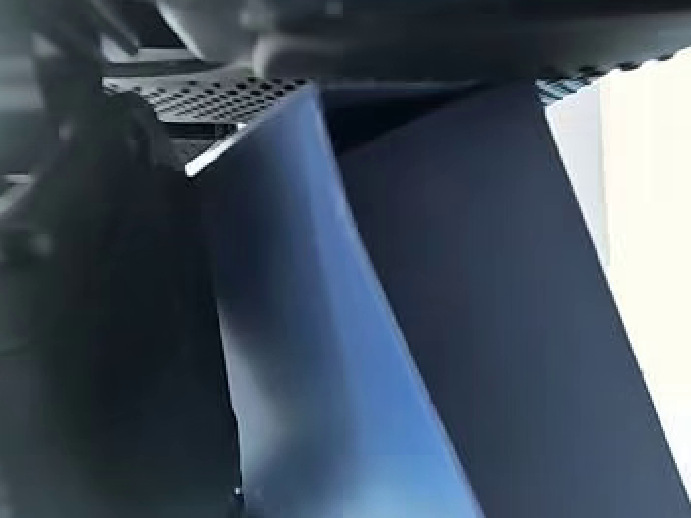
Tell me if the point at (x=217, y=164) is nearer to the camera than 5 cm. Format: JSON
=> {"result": false}
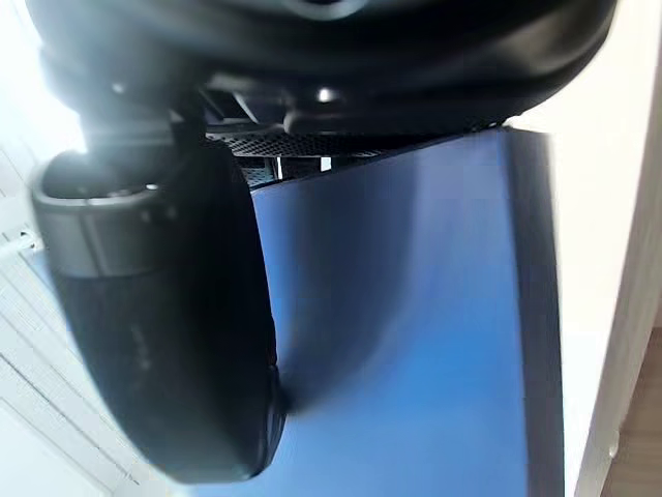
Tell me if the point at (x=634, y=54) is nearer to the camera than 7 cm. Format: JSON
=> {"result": false}
